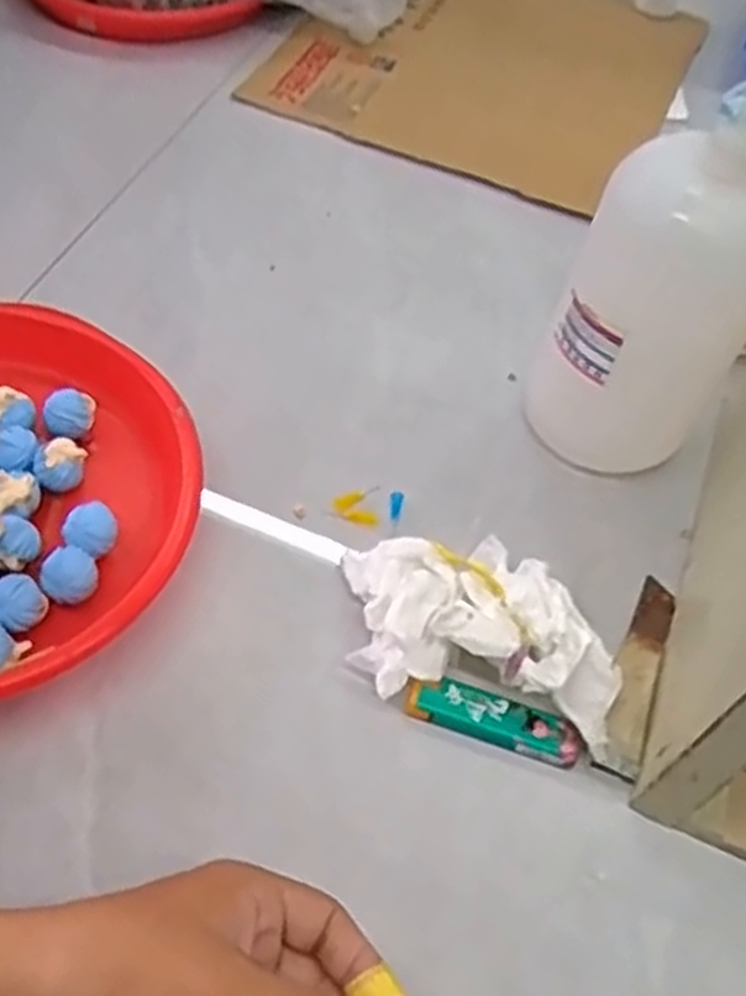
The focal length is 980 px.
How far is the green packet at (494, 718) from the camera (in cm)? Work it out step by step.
Edges: (407, 688), (582, 749)
Physical size ≈ 8.7 cm
Size in pixels = √((582 − 407)² + (749 − 688)²) = 185 px
Depth = focal length × physical size ÷ size in pixels = 980 × 8.7 ÷ 185 = 46.1 cm
